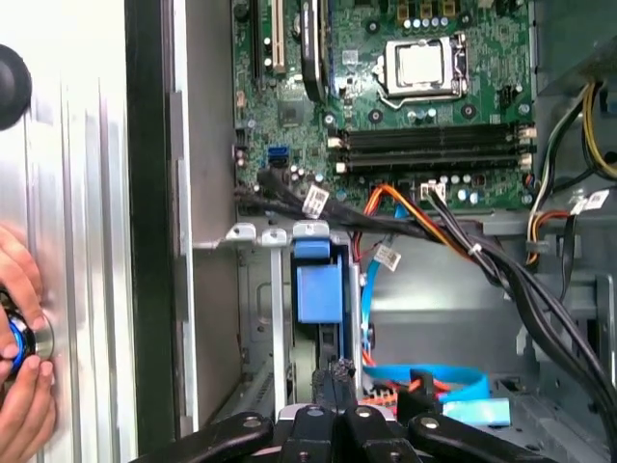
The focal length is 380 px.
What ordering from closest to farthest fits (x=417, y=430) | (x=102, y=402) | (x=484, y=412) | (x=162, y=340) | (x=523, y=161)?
(x=417, y=430) → (x=484, y=412) → (x=162, y=340) → (x=523, y=161) → (x=102, y=402)

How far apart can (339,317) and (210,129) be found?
0.172 m

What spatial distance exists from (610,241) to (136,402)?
0.877 feet

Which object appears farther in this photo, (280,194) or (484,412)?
(280,194)

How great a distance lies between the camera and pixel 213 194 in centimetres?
27.7

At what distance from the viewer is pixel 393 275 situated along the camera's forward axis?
0.333m

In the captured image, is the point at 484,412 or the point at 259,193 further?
the point at 259,193

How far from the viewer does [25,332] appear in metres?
0.346

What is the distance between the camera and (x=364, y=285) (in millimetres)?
264

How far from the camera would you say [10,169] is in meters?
0.370

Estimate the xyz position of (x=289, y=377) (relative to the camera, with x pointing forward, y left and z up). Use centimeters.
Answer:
(18.9, 0.9, -7.0)

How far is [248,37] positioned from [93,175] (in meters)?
0.194

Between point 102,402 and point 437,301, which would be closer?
point 437,301

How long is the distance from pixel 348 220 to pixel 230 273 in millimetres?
121

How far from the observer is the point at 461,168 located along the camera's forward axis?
304 millimetres

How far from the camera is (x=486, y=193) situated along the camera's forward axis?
0.308 metres

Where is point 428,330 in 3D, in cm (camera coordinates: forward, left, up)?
(32.9, -10.4, -8.2)

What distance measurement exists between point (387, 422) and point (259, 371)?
229 millimetres

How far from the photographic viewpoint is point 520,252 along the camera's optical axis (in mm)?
315

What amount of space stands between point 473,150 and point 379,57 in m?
0.110

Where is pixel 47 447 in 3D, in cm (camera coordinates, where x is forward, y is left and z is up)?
(36.2, 25.1, -20.3)

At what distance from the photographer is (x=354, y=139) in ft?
1.014

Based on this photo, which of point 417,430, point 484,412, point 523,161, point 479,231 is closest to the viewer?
point 417,430
